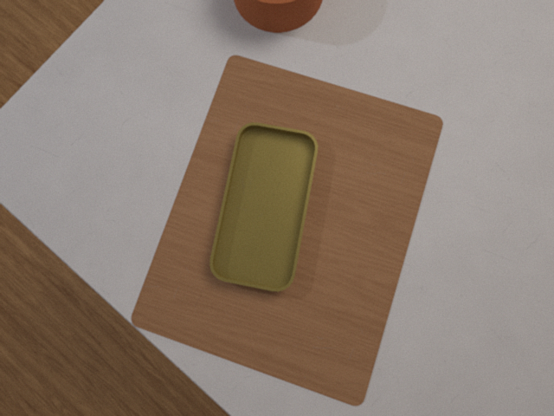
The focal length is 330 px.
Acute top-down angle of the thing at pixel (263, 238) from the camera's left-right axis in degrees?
79
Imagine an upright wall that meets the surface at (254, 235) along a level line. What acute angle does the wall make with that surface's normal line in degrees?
0
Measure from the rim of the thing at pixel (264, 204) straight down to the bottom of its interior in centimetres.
1.1
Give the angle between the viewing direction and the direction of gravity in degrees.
8
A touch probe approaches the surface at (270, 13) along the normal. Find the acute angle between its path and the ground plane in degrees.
0
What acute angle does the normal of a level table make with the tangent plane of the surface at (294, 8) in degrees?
0
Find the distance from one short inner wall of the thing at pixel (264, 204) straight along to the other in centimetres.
17.1
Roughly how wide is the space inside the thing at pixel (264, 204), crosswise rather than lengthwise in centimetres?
8.6
